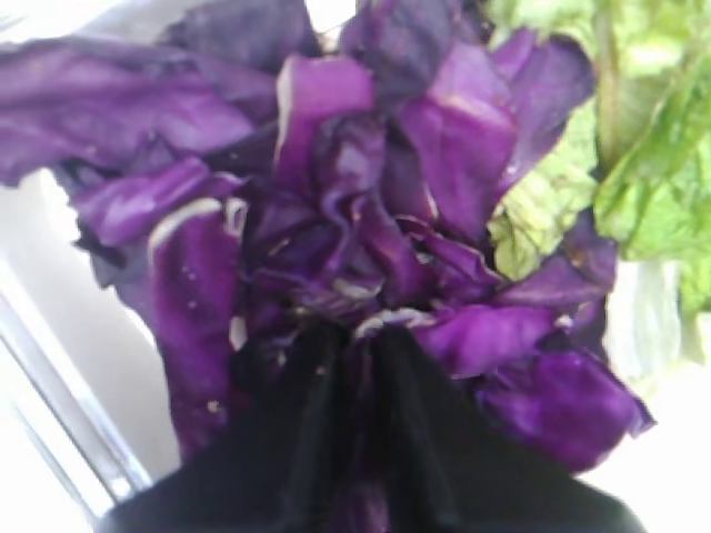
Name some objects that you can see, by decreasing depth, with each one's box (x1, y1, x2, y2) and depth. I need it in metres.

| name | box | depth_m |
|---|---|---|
| green lettuce | [594, 51, 711, 260] | 0.105 |
| purple cabbage | [0, 0, 650, 470] | 0.087 |

